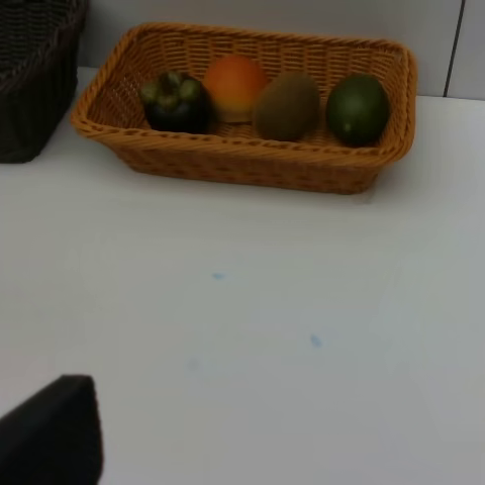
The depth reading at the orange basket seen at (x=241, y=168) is 21.7 inches.
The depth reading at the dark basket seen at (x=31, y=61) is 21.2 inches.
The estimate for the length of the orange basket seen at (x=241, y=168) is 11.7 inches.
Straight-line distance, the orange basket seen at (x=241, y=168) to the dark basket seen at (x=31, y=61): 8.0 inches.
